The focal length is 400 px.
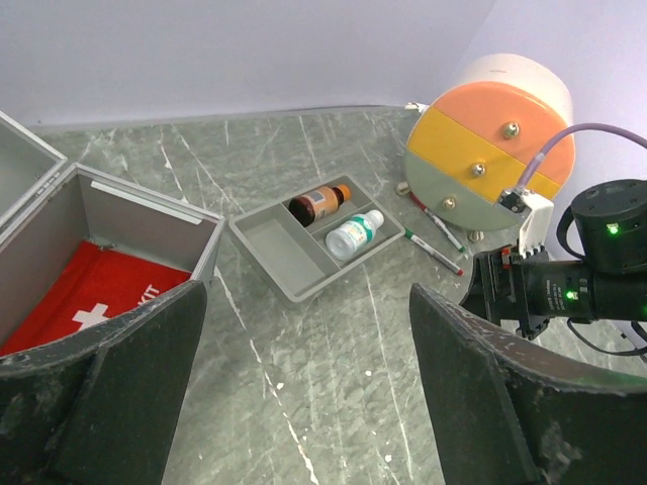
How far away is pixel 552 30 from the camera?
714 mm

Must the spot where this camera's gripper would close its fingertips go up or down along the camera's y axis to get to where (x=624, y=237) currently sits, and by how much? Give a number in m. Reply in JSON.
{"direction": "up", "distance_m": 0.024}

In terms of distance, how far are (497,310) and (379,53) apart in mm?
583

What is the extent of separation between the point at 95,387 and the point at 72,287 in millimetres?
392

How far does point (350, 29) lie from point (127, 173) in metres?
0.447

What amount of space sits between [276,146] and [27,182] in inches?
15.30

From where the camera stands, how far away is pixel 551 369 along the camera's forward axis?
71 mm

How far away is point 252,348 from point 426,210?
16.00 inches

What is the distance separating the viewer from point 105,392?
8.5 cm

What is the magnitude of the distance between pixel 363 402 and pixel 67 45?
57.6 centimetres

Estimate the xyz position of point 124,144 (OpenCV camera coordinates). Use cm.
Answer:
(-29.2, -14.8, 58.1)

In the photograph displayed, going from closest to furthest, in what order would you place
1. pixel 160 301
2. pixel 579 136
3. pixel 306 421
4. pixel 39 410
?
1. pixel 39 410
2. pixel 160 301
3. pixel 306 421
4. pixel 579 136

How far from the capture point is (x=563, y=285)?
36.2cm

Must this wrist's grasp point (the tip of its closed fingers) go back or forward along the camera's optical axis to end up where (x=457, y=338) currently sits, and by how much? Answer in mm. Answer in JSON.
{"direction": "back", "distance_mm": 51}

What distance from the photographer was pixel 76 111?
57.1cm

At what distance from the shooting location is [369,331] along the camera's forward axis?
0.521 meters

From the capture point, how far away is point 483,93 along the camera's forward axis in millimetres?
538

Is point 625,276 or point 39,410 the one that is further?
point 625,276

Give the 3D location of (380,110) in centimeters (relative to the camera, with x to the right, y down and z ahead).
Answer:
(12.9, -29.8, 87.5)

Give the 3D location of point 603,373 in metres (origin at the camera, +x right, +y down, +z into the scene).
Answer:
(0.050, 0.023, 0.069)

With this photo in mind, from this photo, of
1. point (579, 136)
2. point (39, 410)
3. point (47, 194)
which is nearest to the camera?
point (39, 410)

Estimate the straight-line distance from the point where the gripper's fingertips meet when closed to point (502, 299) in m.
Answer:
0.303

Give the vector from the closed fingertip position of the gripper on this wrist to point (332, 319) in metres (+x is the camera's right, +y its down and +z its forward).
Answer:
(0.011, 0.078, 0.365)

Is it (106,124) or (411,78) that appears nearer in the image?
(106,124)

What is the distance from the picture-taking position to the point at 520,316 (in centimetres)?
38.4

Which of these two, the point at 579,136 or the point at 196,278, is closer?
the point at 196,278

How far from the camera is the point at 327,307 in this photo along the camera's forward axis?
0.523m
